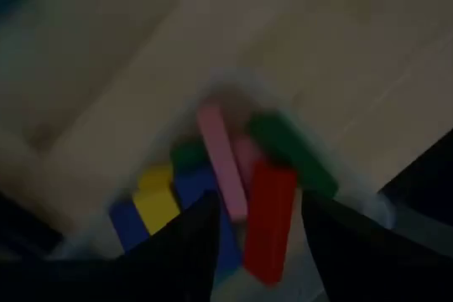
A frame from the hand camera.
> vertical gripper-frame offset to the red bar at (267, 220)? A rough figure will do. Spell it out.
four centimetres down
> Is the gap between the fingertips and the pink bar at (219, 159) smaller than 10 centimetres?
yes
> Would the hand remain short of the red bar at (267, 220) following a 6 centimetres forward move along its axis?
no
